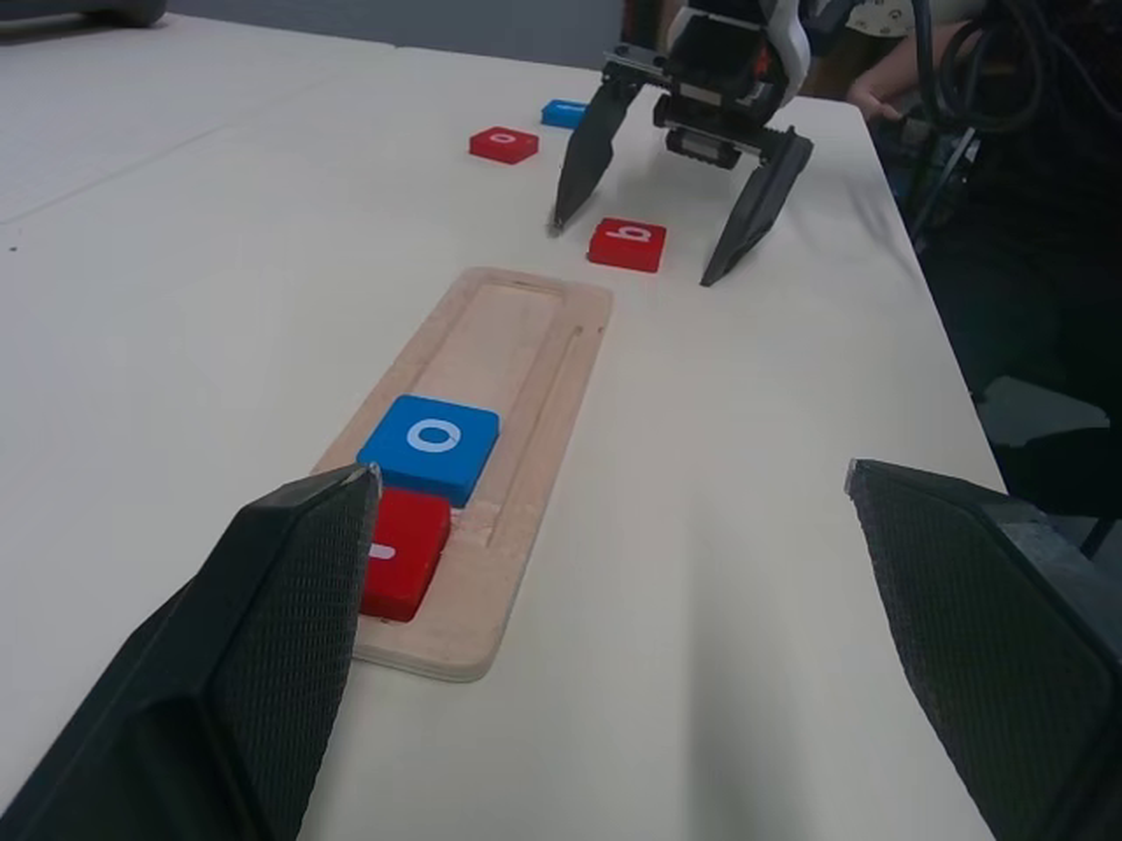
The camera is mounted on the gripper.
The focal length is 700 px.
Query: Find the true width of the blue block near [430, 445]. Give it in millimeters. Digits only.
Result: 31
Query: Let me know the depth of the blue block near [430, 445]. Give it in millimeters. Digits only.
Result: 183
